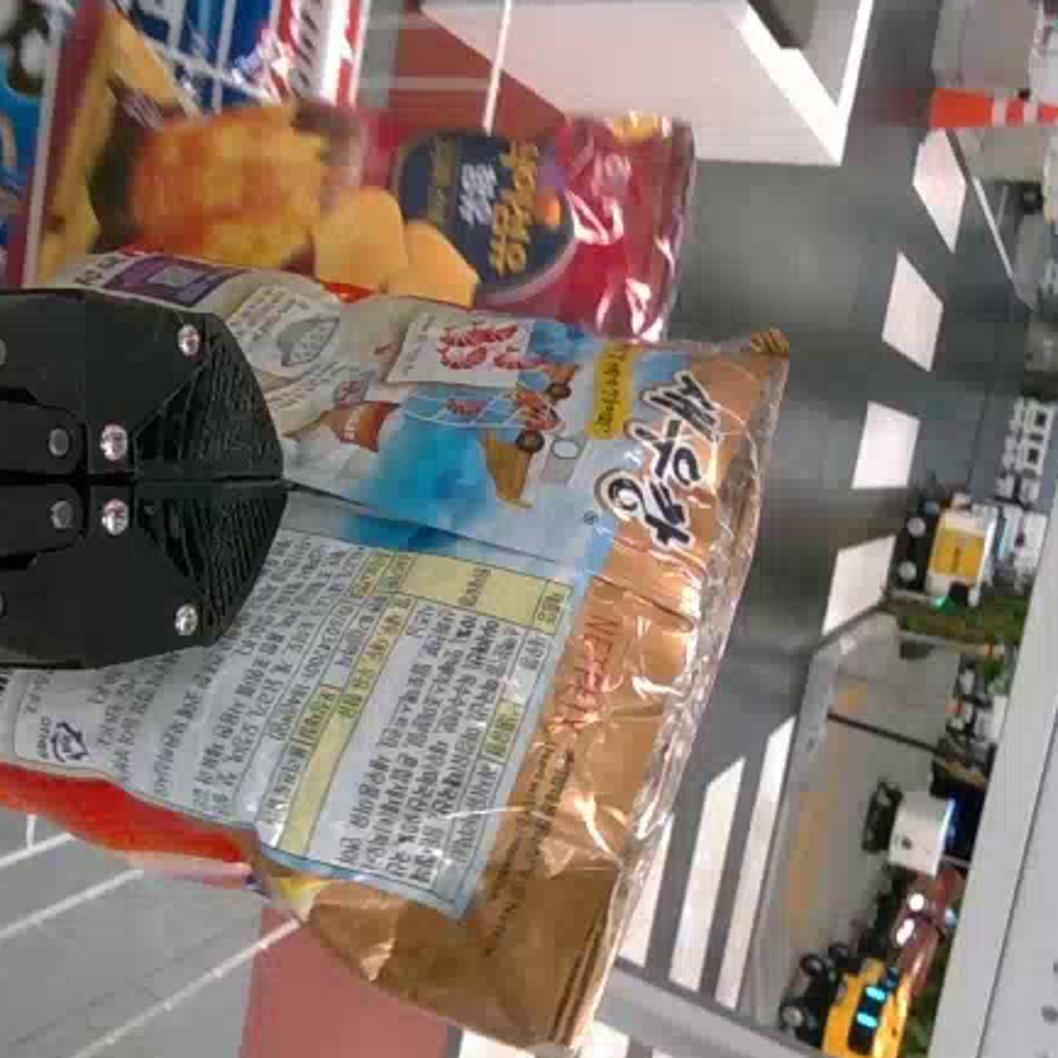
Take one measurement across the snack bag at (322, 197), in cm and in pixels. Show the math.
Physical span ~ 23.3 cm
Opposite edges: (54, 168), (681, 236)
Span in the image = sqrt((681 - 54)**2 + (236 - 168)**2) = 631 px
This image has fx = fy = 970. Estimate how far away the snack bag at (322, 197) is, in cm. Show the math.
Distance from the camera = focal length * physical span / span in the image = 970 * 23.3 / 631 = 35.8 cm
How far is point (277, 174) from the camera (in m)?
0.332
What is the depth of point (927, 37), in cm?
501.9
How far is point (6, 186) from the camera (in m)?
0.424
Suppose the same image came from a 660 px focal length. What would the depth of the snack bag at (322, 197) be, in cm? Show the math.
Distance from the camera = focal length * physical span / span in the image = 660 * 23.3 / 631 = 24.4 cm
